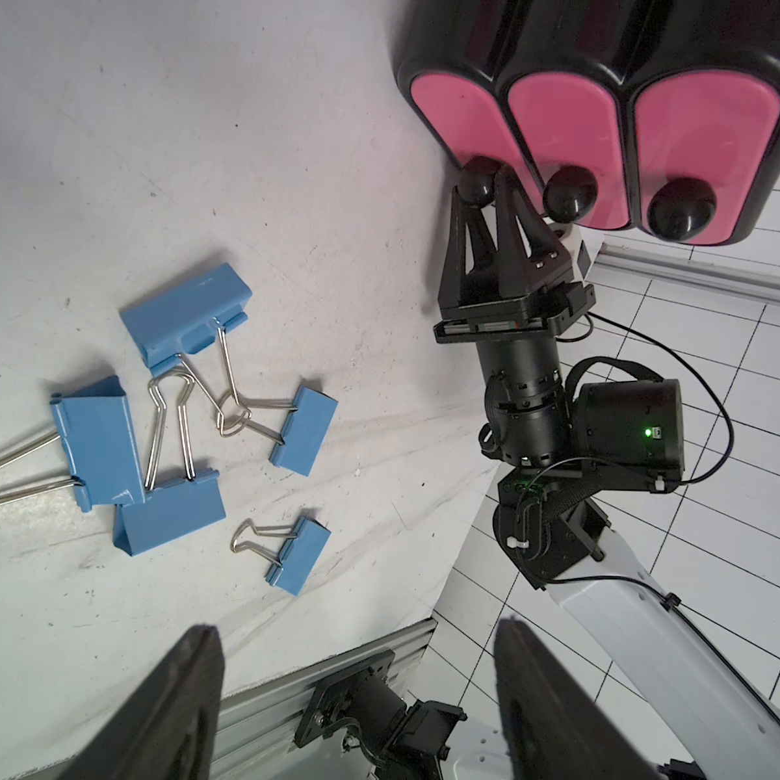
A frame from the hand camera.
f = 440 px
A gripper starting at the camera moves straight at a fixed speed. Which of the boxy blue clip seen at (170, 326) or the small blue clip seen at (305, 429) takes less time to reach? the boxy blue clip
Which way should the boxy blue clip seen at (170, 326) slide to get farther from the centre of the photo, left or right? left
To swap the places of the small blue clip seen at (305, 429) and the boxy blue clip seen at (170, 326), which way in the image must the small blue clip seen at (305, 429) move, left or right? left
